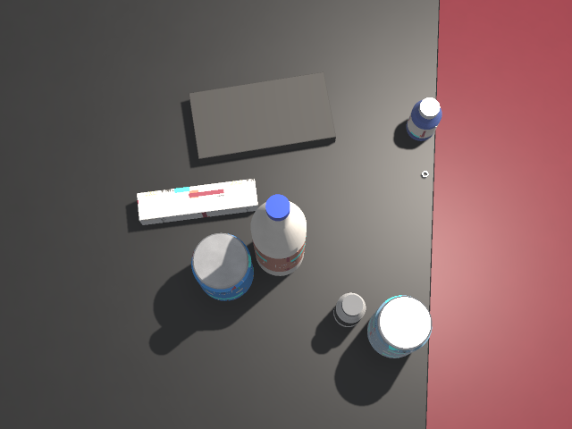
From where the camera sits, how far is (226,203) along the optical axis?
4.334ft

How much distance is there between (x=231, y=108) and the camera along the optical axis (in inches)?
53.71

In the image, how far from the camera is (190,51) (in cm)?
141.8

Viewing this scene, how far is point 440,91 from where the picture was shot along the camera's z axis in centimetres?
227.2

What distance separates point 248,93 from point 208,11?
174 mm

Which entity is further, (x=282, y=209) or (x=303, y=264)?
(x=303, y=264)

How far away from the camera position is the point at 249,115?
4.467 ft

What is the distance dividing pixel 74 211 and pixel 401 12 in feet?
2.061

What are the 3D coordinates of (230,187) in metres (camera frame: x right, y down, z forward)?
(-0.086, -0.042, 1.327)

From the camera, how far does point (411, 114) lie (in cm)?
132.8

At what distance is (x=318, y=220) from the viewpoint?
135.2cm

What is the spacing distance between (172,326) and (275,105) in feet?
1.259

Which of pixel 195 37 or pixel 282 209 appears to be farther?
pixel 195 37

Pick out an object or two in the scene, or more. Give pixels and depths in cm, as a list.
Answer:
- bottle (279, 235): 111.6 cm
- jar (399, 326): 117.6 cm

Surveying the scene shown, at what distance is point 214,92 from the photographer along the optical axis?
137.0cm

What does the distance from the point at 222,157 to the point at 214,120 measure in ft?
0.199

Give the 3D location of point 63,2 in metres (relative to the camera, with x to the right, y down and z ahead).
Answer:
(-0.372, -0.355, 1.438)
